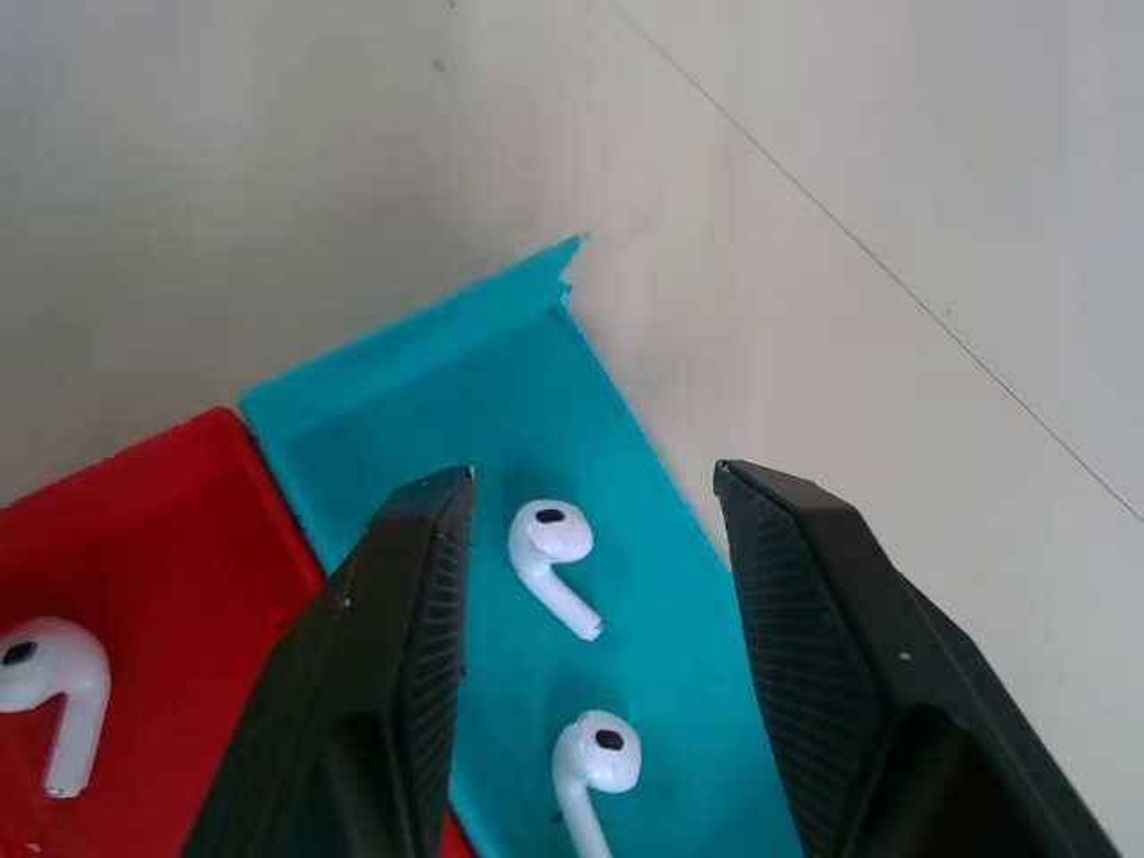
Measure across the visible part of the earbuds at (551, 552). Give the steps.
Physical span ≈ 2.6 cm
Edges: (545, 499), (559, 621)
Apparent span = √((559 - 545)² + (621 - 499)²) = 123 px
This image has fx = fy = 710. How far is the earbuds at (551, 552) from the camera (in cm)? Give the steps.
Depth = focal length × physical span / apparent span = 710 × 2.6 / 123 = 15.0 cm
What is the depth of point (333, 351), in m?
0.155
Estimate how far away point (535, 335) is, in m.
0.170
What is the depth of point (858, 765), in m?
0.062
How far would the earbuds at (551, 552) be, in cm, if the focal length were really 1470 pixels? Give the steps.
Depth = focal length × physical span / apparent span = 1470 × 2.6 / 123 = 31.1 cm
